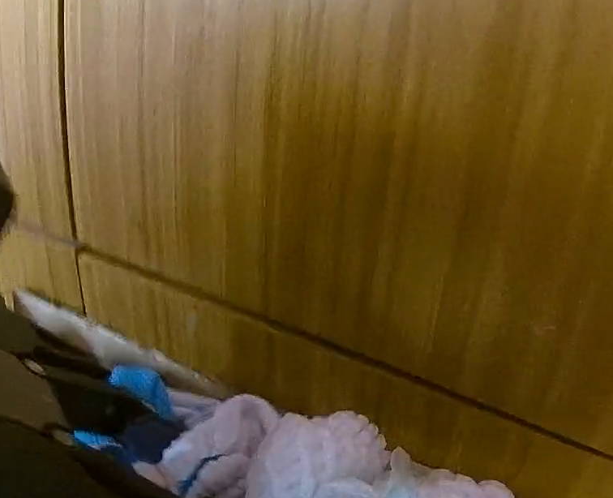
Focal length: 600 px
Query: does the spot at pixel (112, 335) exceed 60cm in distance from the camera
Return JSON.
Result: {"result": false}
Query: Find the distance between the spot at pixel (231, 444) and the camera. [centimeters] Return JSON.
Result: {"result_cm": 22.4}
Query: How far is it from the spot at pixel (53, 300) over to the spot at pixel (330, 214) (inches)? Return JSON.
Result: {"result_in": 8.0}
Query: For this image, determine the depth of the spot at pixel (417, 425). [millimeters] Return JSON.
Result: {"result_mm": 221}
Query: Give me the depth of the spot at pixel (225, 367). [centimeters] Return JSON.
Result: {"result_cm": 27.0}
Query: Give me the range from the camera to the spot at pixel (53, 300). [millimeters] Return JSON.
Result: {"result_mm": 330}
